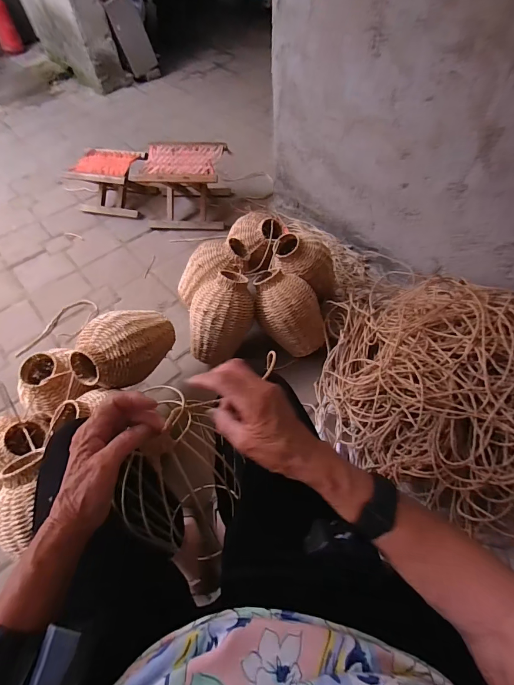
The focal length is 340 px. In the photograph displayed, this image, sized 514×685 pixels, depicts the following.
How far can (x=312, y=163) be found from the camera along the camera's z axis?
1227 millimetres

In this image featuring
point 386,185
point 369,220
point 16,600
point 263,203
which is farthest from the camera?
point 263,203

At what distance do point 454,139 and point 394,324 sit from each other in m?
0.48

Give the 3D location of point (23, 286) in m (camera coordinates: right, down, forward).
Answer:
(-0.905, -0.215, 1.327)

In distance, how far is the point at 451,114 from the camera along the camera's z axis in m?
0.83

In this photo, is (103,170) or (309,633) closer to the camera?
(309,633)

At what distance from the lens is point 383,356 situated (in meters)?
0.83

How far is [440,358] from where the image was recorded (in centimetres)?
78.3

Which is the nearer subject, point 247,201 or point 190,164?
point 190,164

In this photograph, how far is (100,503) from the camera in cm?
30.8

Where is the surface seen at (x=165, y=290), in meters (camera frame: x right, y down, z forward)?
(-0.335, -0.191, 1.255)

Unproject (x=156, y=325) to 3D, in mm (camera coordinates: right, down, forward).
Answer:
(-250, -42, 850)

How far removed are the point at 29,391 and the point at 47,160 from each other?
1.65 meters

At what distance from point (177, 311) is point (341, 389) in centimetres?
62.7

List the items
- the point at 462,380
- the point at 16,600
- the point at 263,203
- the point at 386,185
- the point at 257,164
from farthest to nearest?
the point at 257,164 → the point at 263,203 → the point at 386,185 → the point at 462,380 → the point at 16,600

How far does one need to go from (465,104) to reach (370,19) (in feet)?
1.05

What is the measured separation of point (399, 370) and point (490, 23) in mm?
724

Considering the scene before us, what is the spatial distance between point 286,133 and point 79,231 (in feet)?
3.16

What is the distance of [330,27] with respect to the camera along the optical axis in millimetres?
921

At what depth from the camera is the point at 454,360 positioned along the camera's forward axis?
76.5cm

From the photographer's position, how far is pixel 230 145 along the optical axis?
6.201ft

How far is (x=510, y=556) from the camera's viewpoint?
77.8cm

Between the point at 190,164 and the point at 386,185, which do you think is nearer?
the point at 386,185
